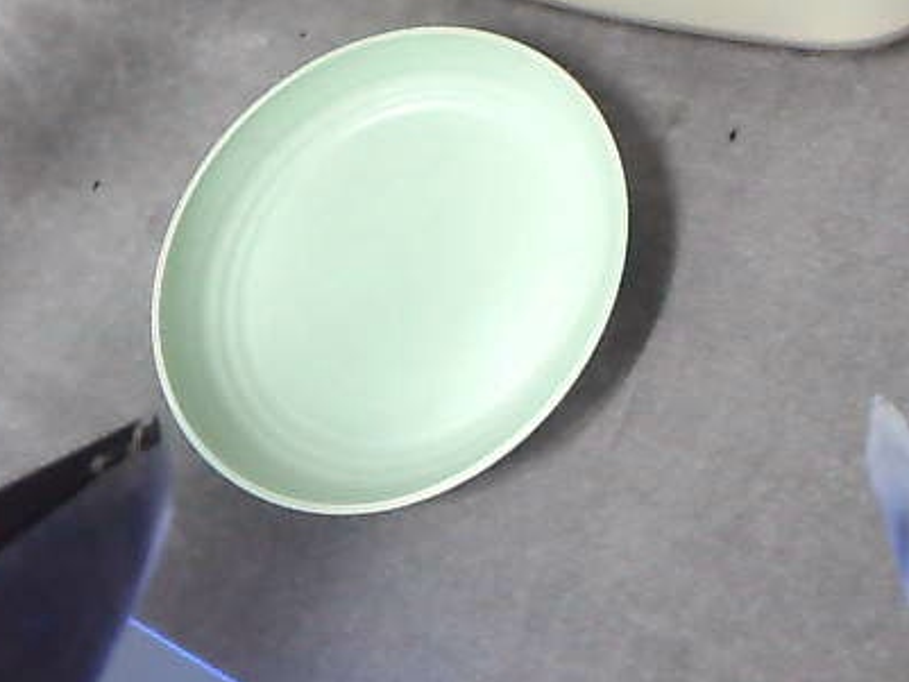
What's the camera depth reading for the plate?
0.411 meters

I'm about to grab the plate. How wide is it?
0.200 meters

